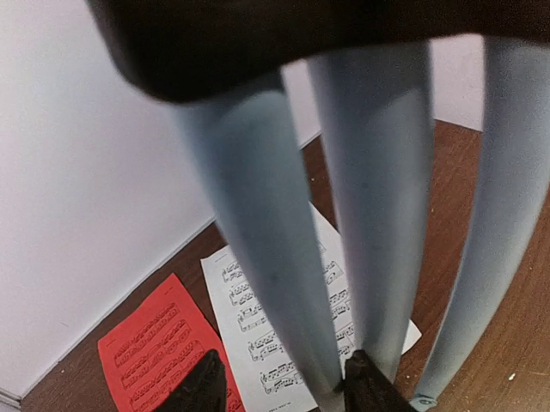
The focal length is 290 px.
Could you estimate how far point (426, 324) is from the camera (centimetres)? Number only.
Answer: 27
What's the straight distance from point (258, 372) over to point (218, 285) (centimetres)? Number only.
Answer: 16
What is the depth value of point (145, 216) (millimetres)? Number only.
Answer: 486
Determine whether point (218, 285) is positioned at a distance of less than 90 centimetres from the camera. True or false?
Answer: true
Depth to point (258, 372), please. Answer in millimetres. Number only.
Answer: 307
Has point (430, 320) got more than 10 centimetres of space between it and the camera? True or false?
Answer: true
